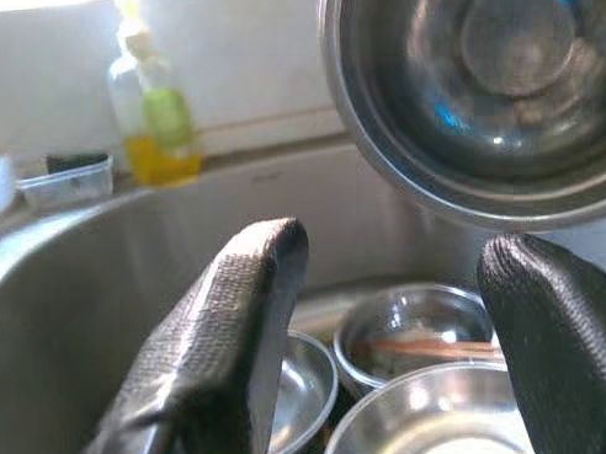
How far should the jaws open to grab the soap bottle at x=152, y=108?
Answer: 6.4 centimetres
